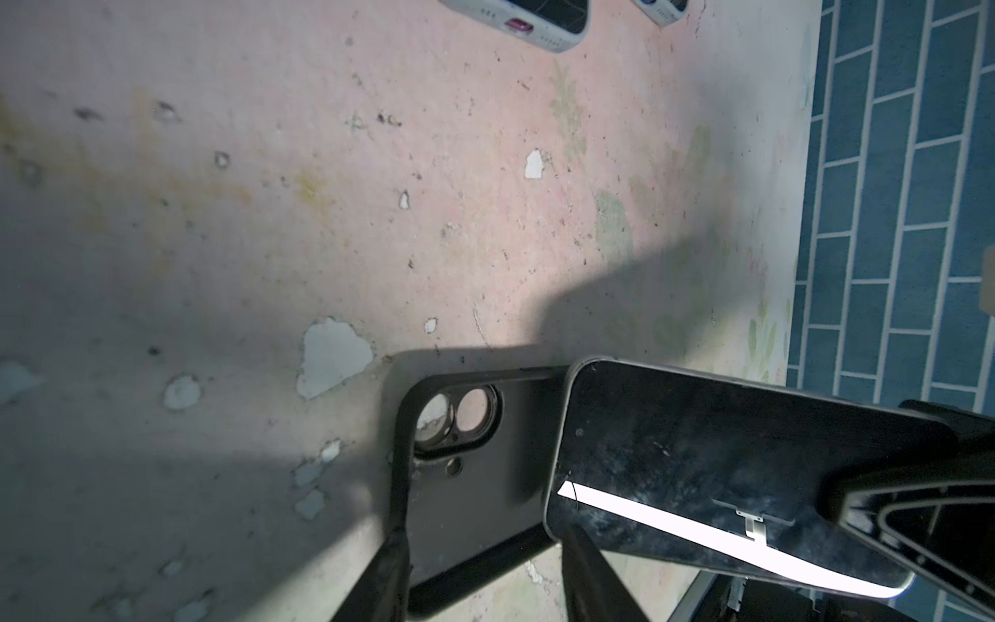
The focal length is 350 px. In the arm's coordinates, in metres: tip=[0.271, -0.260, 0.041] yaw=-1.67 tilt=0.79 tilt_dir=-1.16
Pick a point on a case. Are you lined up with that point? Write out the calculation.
Case: at (485, 485)
Going straight down, the gripper lands at: (425, 499)
Error right in the picture ~ 0.026 m
Error up in the picture ~ -0.004 m
Picture right, in the arm's axes = (cos(yaw), sin(yaw)) = (cos(-1.67), sin(-1.67)) = (-0.099, -0.995)
Picture up, in the arm's axes = (-sin(yaw), cos(yaw)) = (0.995, -0.099)
Move = error right * picture right + error up * picture up = 0.026 * (-0.099, -0.995) + (-0.004) * (0.995, -0.099) = (-0.007, -0.025) m
Target = tip + move = (0.271, -0.260) + (-0.007, -0.025) = (0.264, -0.285) m
Length of the move = sqrt((-0.007)**2 + (-0.025)**2) = 0.026 m
Lined up (within 0.02 m)? 0.026 >= 0.02, so no
